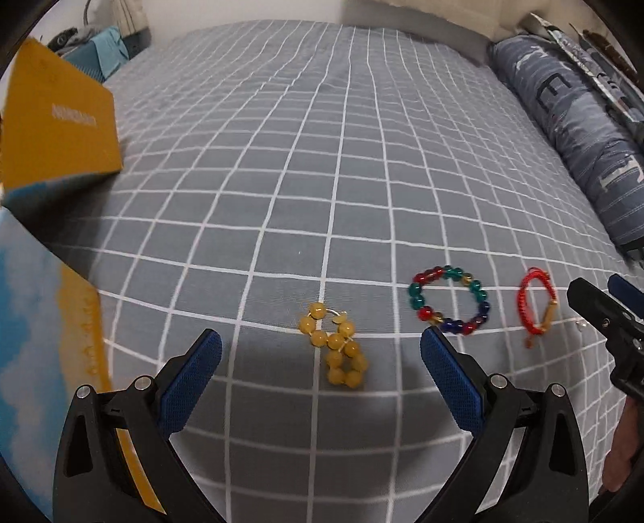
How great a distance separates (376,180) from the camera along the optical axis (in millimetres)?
225

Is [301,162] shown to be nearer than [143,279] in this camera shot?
No

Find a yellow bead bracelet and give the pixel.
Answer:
(336, 349)

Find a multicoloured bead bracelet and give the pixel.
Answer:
[449, 300]

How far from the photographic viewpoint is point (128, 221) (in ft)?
0.58

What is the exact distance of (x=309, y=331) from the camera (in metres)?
0.14

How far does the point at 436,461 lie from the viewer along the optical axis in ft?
0.35

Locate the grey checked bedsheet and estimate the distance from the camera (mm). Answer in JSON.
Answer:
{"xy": [322, 181], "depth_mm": 218}

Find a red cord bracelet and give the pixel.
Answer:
(537,308)

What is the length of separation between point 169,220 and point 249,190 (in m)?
0.08

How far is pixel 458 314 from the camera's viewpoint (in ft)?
0.52

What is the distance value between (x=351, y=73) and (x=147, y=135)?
16.02 inches

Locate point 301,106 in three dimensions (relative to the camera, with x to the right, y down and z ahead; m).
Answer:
(-0.028, -0.227, 0.303)

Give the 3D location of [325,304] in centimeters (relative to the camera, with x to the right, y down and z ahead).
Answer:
(0.3, 2.6, 15.7)

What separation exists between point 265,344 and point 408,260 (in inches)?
4.64

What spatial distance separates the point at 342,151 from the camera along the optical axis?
0.810 feet

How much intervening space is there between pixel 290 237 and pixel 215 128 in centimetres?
20.7

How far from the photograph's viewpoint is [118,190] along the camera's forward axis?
0.20 metres

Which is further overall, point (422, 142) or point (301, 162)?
point (422, 142)

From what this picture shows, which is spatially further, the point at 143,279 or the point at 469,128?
the point at 469,128

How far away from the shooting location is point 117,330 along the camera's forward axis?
0.429ft
